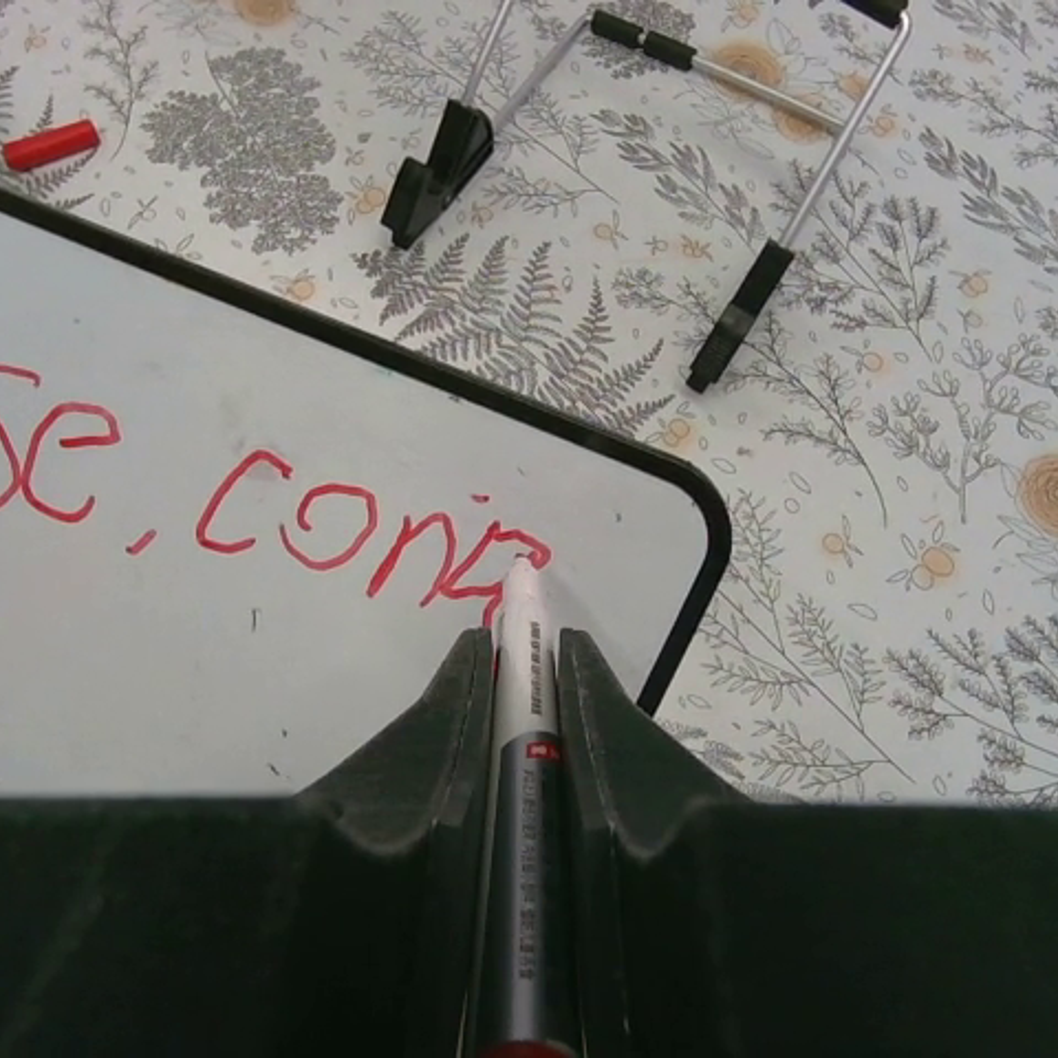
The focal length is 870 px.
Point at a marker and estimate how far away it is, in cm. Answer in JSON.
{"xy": [525, 990], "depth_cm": 7.8}
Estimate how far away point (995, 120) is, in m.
0.431
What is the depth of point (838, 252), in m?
0.398
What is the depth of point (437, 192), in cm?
38.2
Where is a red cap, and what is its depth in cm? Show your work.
Location: (65, 142)
Endpoints: (5, 161), (95, 131)
Apparent size = sqrt((95 - 5)**2 + (161 - 131)**2) = 95 px
True size ~ 4.3 cm
Depth = focal length * true size / apparent size = 870 * 4.3 / 95 = 39.4 cm
